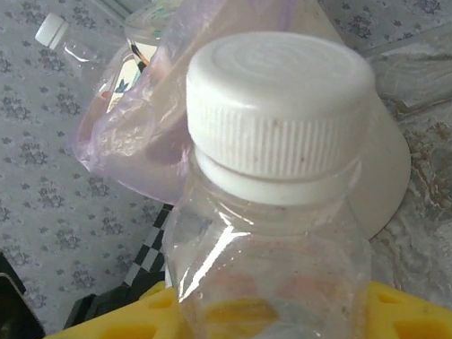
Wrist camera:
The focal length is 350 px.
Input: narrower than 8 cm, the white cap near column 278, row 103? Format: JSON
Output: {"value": true}
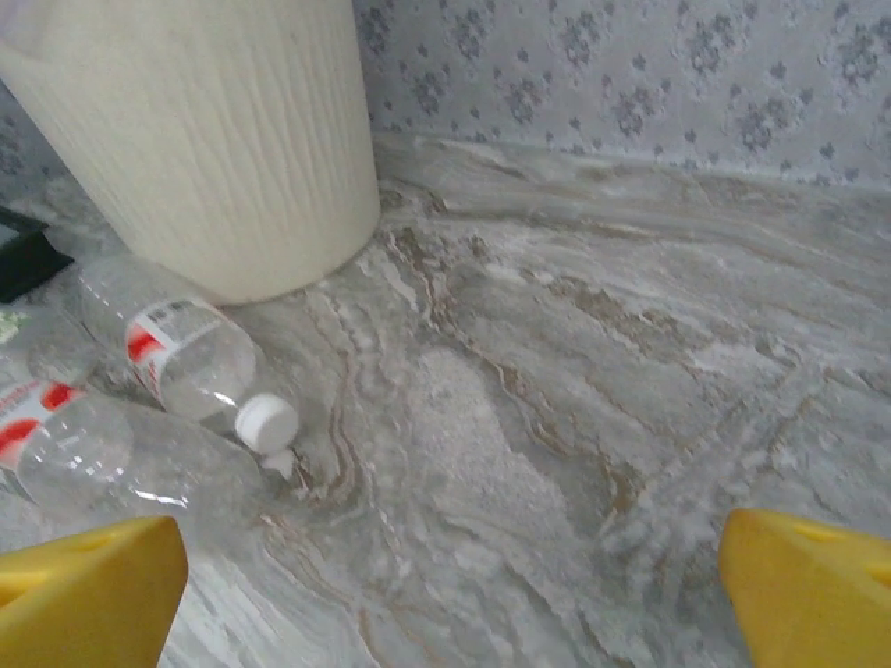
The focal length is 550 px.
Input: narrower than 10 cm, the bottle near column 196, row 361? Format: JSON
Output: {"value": true}
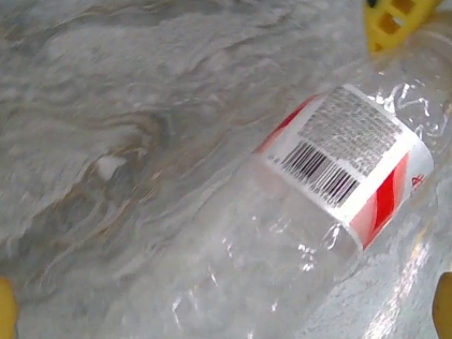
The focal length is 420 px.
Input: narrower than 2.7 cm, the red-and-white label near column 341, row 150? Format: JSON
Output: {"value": false}
